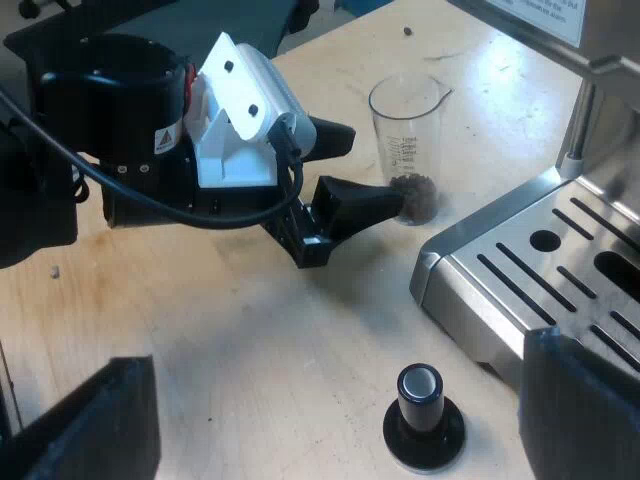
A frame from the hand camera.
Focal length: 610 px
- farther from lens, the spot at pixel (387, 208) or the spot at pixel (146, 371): spot at pixel (387, 208)
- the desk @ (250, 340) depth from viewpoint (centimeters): 45
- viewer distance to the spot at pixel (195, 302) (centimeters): 48
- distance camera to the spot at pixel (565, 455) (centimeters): 9
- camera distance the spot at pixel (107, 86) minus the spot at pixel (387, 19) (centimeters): -42
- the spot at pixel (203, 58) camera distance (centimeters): 126
